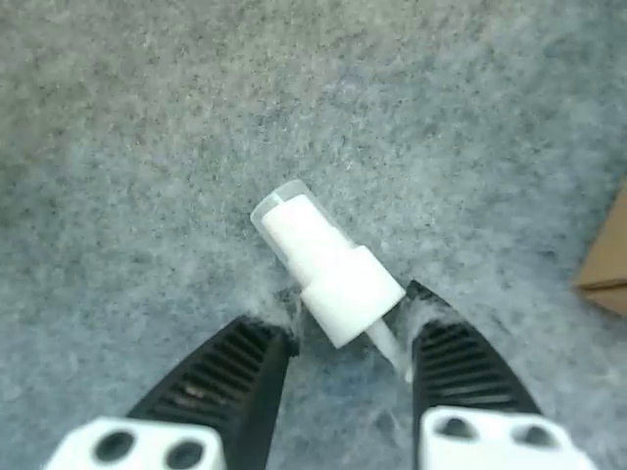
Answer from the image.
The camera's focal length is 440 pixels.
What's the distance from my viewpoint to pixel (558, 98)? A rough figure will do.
About 12 cm.
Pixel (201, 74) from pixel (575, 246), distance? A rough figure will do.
About 12 cm.
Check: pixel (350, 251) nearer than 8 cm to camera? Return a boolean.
False
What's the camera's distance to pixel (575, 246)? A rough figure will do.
About 11 cm.
